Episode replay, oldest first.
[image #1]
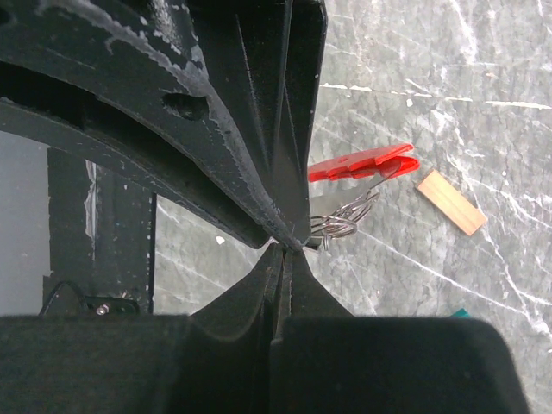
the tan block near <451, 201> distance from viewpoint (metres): 0.365
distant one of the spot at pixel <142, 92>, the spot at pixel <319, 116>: spot at pixel <319, 116>
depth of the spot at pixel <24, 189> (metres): 0.427
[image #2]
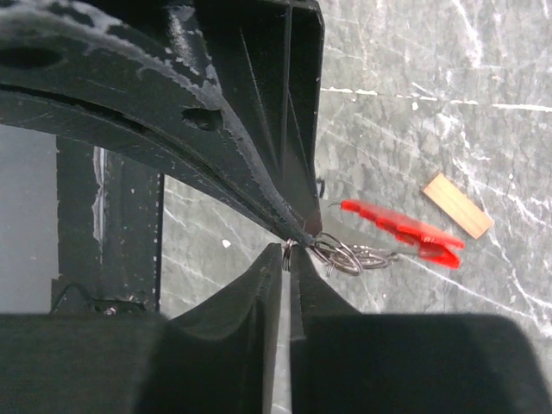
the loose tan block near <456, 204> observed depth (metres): 0.364
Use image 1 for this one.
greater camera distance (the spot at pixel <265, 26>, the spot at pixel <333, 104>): spot at pixel <333, 104>
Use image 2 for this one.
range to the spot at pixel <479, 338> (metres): 0.031
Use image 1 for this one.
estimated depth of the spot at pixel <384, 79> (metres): 0.367
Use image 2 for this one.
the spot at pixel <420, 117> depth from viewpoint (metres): 0.369
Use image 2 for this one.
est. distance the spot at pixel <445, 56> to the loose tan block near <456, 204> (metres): 0.147
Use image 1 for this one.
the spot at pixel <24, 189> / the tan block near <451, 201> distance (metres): 0.457
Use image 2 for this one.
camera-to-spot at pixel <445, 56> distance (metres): 0.357
